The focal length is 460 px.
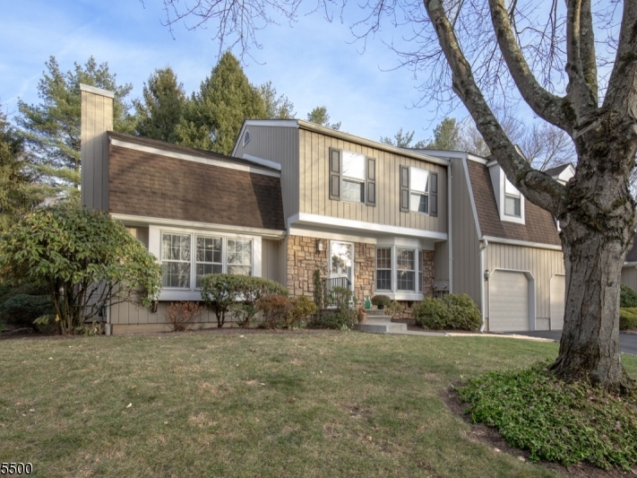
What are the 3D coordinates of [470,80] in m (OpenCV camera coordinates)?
(2.07, -2.15, 6.24)

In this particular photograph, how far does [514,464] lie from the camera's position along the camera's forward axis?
3.88 meters

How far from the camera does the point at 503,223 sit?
47.1ft

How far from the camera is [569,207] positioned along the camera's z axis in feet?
16.9

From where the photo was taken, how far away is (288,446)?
3791 mm

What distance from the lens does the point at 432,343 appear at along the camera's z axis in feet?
28.7

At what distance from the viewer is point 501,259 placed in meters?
14.0

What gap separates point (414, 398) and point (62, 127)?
2744cm

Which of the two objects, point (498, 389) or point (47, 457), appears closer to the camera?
point (47, 457)

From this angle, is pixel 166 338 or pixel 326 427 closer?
pixel 326 427

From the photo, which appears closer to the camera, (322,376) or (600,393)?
(600,393)

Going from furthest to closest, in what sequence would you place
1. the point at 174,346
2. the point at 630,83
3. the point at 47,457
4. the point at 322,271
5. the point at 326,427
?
1. the point at 322,271
2. the point at 174,346
3. the point at 630,83
4. the point at 326,427
5. the point at 47,457

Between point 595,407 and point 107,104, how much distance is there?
12.1 metres

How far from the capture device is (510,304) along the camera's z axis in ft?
47.1

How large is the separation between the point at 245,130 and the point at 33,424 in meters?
13.1

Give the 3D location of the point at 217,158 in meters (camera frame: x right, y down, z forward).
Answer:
(-2.66, -2.12, 12.29)

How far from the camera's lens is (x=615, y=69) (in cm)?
521

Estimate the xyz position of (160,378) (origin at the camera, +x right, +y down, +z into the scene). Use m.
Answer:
(-1.77, 1.57, 5.25)

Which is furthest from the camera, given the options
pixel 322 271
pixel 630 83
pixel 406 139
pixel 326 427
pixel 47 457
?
pixel 406 139

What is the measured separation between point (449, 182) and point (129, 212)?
953 centimetres

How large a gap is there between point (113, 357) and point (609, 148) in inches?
259

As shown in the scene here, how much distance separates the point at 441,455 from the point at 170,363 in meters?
3.61

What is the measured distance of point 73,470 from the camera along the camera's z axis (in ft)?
10.9
